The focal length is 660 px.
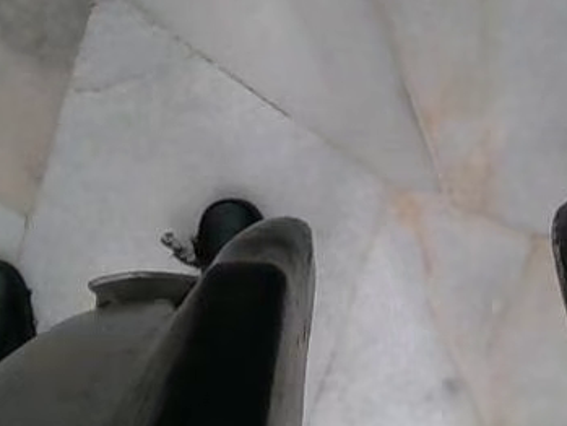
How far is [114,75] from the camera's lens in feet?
2.006

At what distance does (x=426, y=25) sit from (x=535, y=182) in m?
0.179

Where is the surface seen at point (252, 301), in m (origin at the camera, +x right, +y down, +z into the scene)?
(-0.003, 0.009, 0.068)

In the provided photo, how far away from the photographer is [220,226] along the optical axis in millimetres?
602

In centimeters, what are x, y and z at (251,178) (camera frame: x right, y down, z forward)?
(-2.8, -3.3, 61.4)

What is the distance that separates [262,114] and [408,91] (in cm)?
13.7

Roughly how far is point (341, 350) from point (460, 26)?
0.324 meters

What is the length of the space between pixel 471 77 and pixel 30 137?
0.412 m

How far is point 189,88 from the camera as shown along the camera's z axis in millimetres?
608

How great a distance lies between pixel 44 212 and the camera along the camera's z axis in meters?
0.630

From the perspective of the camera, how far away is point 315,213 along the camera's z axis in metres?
0.616

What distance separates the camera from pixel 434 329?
2.038 feet

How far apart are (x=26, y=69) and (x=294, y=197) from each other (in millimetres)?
272

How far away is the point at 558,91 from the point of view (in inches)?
23.16

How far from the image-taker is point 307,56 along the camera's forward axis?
1.965ft

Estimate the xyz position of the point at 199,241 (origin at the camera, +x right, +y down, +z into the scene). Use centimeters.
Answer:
(-7.6, 2.6, 61.8)

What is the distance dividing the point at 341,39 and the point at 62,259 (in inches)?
13.02

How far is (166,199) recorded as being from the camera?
621 millimetres
